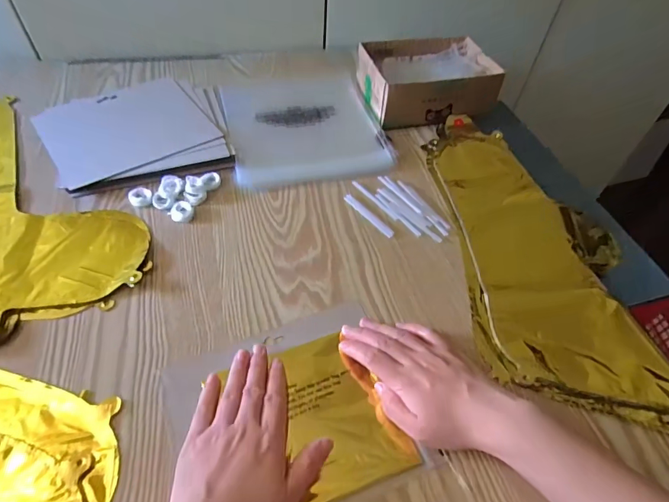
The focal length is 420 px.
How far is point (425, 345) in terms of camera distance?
37.1 centimetres

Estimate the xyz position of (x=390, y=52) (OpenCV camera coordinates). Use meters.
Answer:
(0.089, -0.317, 0.670)

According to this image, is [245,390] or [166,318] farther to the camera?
[166,318]

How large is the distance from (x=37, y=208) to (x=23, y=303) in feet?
0.439

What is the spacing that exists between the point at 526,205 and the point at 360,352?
299 millimetres

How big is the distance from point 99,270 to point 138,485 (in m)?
0.215

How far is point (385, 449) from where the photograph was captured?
334mm

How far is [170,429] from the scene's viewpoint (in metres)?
0.338

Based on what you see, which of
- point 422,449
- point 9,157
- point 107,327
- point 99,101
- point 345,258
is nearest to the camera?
point 422,449

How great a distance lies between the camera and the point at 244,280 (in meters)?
0.436

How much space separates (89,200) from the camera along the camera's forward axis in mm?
498

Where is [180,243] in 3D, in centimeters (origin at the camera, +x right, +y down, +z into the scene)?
(-16.9, -0.9, 46.0)

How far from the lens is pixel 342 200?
519 millimetres

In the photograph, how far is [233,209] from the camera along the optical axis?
19.72 inches

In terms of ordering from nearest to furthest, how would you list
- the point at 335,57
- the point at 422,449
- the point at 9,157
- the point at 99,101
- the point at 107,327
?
1. the point at 422,449
2. the point at 107,327
3. the point at 9,157
4. the point at 99,101
5. the point at 335,57

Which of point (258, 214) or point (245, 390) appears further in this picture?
point (258, 214)

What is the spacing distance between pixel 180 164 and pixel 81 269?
174 millimetres

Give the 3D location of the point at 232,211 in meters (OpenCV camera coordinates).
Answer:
(-0.121, -0.047, 0.498)

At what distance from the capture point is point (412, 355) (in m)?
0.360

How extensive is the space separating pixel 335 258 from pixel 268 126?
0.253 metres

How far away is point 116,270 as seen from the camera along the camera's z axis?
0.430m

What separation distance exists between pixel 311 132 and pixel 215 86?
0.180 metres
